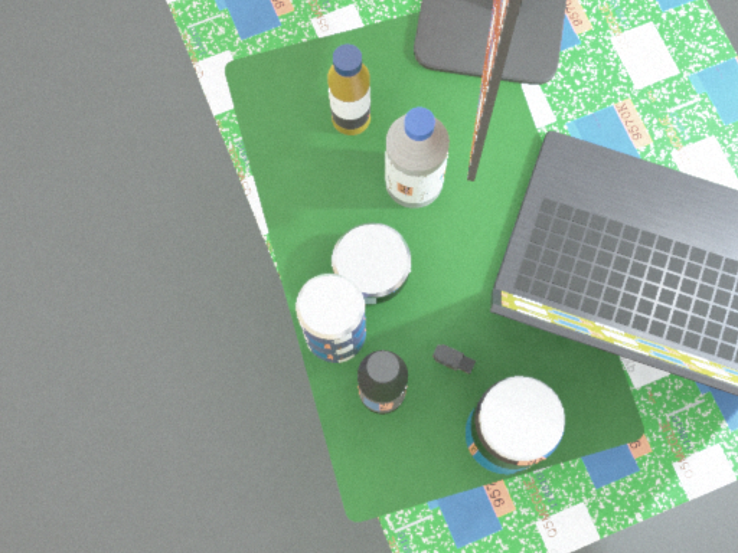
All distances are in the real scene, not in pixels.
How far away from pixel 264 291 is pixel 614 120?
80.1cm

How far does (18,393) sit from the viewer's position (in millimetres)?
1634

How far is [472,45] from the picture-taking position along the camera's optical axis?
3.585 ft

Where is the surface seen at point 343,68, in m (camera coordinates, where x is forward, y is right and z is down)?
(0.947, -0.025, -0.210)

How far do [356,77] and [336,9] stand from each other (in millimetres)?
193

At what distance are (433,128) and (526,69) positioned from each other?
0.230 metres

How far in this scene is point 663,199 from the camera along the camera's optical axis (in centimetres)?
103.2

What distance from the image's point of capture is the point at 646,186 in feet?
3.403

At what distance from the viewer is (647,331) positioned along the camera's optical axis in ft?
3.243

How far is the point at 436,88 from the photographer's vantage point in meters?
1.088

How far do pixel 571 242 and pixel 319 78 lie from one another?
350mm

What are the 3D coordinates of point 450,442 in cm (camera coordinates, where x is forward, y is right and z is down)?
(96.8, 8.7, 17.7)

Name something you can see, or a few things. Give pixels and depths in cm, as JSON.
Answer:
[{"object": "laptop", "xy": [653, 267], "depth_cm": 101.0}, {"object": "can", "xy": [332, 317], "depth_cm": 88.3}, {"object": "jar", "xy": [515, 425], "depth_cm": 84.6}, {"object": "bottle", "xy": [382, 382], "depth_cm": 84.9}]

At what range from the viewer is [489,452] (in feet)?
2.824

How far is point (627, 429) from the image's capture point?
97.0 cm
